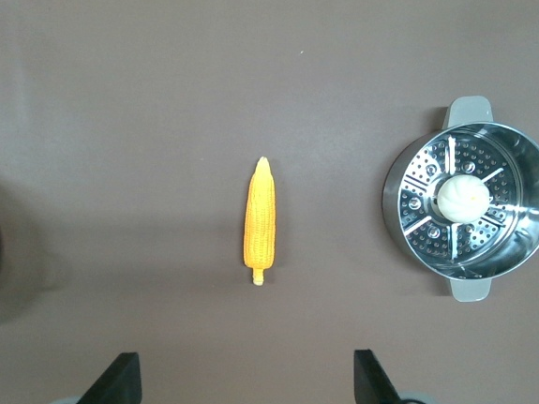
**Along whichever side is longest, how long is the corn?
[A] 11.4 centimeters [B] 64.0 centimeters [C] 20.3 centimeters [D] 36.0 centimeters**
C

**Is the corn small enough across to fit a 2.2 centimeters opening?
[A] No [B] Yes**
A

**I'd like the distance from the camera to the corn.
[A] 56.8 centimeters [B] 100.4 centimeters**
A

